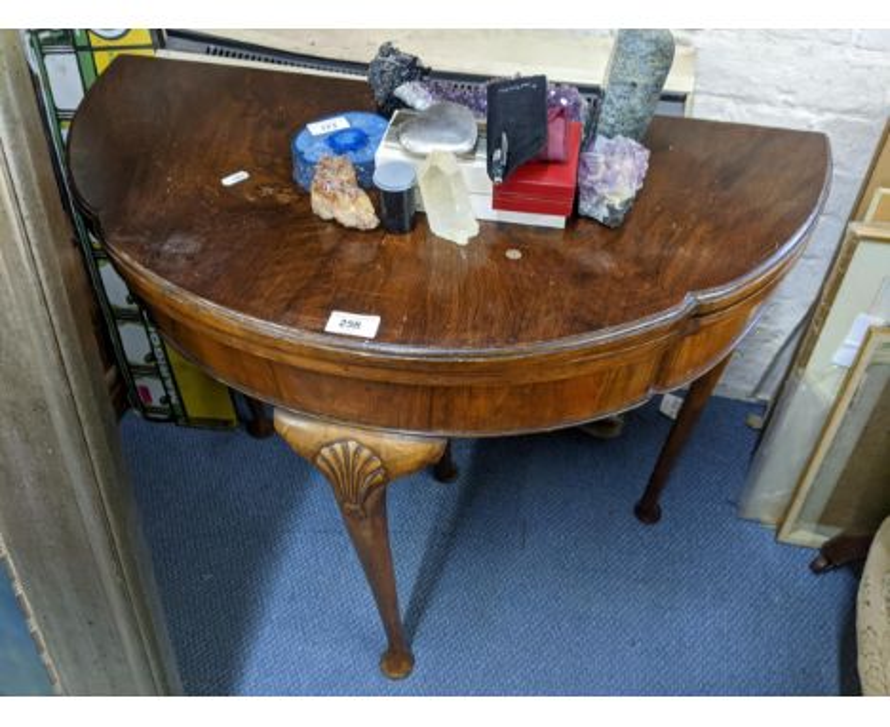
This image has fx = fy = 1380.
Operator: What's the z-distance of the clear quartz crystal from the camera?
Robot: About 1.51 meters.
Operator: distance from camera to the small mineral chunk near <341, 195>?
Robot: 1.53 meters.
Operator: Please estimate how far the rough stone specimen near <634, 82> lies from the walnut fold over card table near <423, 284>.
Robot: That's roughly 0.35 meters.
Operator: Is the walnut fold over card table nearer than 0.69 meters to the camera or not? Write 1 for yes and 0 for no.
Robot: 0
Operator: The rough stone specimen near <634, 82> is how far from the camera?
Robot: 1.57 meters, roughly.
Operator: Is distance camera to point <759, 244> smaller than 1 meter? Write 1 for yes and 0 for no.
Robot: 0
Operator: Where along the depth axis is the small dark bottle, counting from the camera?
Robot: About 1.50 meters from the camera.
